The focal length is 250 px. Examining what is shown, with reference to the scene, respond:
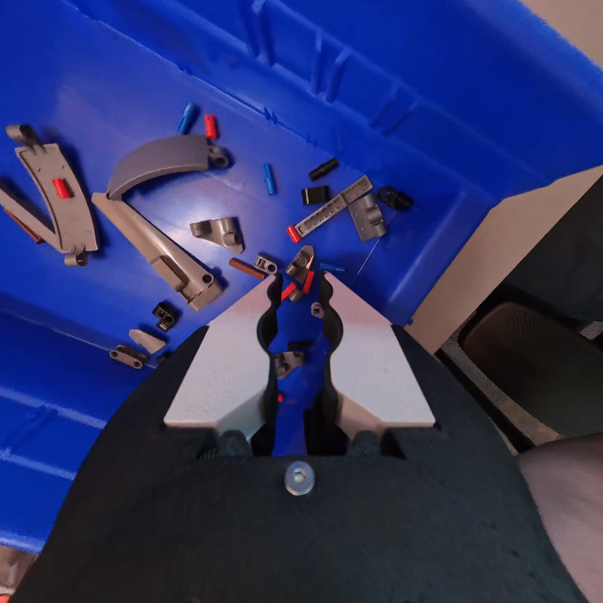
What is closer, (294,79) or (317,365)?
(294,79)

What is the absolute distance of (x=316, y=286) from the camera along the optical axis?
16.7 cm

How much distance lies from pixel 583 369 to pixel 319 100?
356 mm

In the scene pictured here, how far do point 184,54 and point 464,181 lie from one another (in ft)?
0.417

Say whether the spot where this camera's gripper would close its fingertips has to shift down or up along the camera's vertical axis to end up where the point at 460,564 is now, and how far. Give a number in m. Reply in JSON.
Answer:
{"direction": "down", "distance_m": 0.056}

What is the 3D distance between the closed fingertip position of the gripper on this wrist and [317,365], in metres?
0.062

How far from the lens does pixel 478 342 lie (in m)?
0.258

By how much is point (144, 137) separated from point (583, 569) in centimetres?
33.9

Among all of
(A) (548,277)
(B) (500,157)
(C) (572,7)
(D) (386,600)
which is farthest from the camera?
(A) (548,277)

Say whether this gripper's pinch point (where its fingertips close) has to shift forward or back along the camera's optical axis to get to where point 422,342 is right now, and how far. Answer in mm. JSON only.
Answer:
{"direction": "forward", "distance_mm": 33}

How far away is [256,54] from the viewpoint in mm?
84

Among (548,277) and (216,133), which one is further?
(548,277)

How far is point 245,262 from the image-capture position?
0.528 ft

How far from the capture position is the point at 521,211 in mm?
150

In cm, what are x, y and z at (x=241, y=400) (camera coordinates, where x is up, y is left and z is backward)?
(-2.6, 1.6, -6.7)

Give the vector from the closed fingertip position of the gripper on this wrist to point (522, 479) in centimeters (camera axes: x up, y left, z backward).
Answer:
(-5.2, -4.6, 9.9)

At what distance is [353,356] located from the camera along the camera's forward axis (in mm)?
81

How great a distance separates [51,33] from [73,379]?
18.3cm

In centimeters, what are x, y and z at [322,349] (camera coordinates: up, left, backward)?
(-3.2, -1.4, -17.0)

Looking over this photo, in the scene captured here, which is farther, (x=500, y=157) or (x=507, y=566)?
(x=500, y=157)

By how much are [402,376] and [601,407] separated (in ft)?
1.209

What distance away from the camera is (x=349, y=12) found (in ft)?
0.179

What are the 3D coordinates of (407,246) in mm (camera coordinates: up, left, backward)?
(27, -51, -123)

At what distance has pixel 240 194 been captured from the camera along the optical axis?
14.7 centimetres

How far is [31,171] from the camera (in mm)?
139

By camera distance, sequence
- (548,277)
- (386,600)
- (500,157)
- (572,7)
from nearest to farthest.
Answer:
1. (386,600)
2. (500,157)
3. (572,7)
4. (548,277)

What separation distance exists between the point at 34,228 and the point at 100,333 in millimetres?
74
